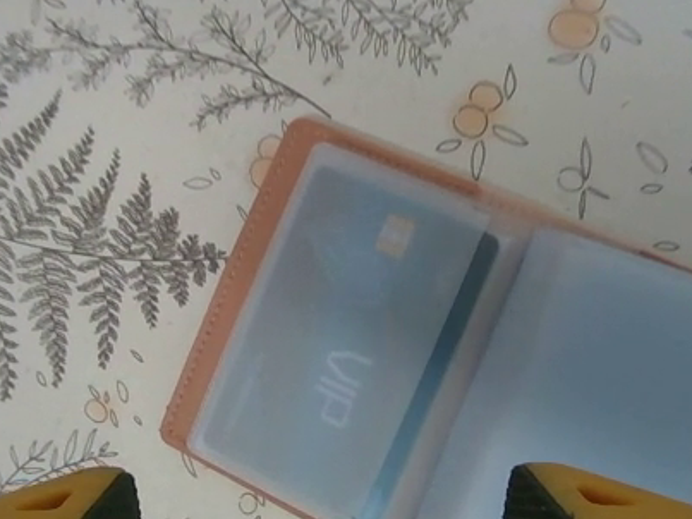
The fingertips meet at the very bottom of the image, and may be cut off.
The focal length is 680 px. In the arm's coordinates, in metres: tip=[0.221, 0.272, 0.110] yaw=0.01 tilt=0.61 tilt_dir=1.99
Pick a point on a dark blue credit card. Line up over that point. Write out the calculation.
Dark blue credit card: at (352, 330)
Going straight down, the gripper lands at: (413, 412)
Gap right in the image ≈ -0.016 m
Gap up in the image ≈ 0.022 m
Image right, in the arm's axes = (cos(yaw), sin(yaw)) = (cos(0.01), sin(0.01)) = (1.000, 0.010)
Image up, in the arm's axes = (-sin(yaw), cos(yaw)) = (-0.010, 1.000)
Move = gap right × image right + gap up × image up = -0.016 × (1.000, 0.010) + 0.022 × (-0.010, 1.000) = (-0.016, 0.022) m
Target = tip + move = (0.221, 0.272) + (-0.016, 0.022) = (0.205, 0.294) m
Length of the move = √((-0.016)² + 0.022²) = 0.027 m
Lined up to begin with (within 0.02 m)? 0.027 ≥ 0.02, so no
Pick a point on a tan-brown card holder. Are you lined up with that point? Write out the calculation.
Tan-brown card holder: at (282, 169)
Going straight down, the gripper lands at: (413, 412)
Gap right in the image ≈ -0.036 m
Gap up in the image ≈ 0.068 m
Image right, in the arm's axes = (cos(yaw), sin(yaw)) = (cos(0.01), sin(0.01)) = (1.000, 0.010)
Image up, in the arm's axes = (-sin(yaw), cos(yaw)) = (-0.010, 1.000)
Move = gap right × image right + gap up × image up = -0.036 × (1.000, 0.010) + 0.068 × (-0.010, 1.000) = (-0.037, 0.068) m
Target = tip + move = (0.221, 0.272) + (-0.037, 0.068) = (0.184, 0.340) m
Length of the move = √((-0.037)² + 0.068²) = 0.077 m
Lined up (within 0.02 m)? 0.077 ≥ 0.02, so no
